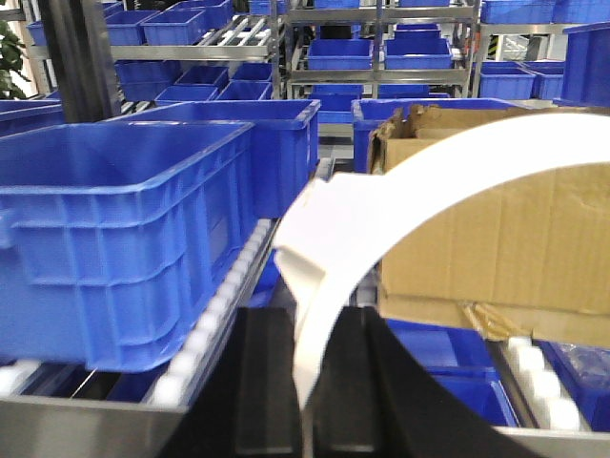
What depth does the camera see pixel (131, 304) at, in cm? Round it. ~38 cm
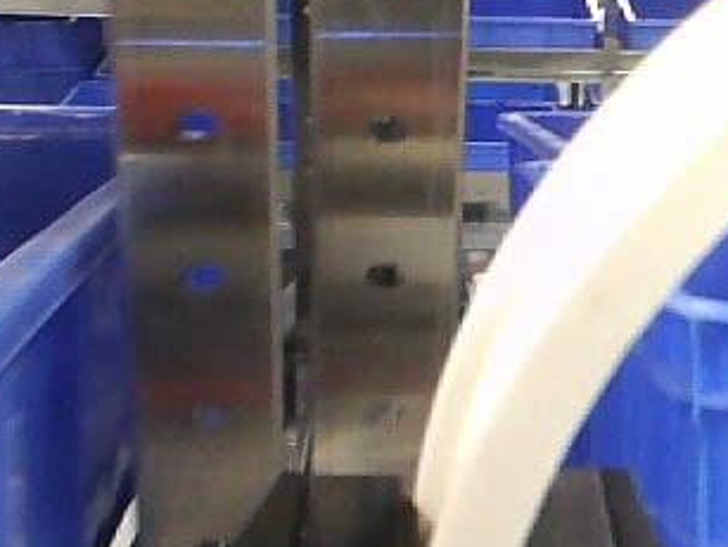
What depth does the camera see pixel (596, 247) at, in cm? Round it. ~9 cm
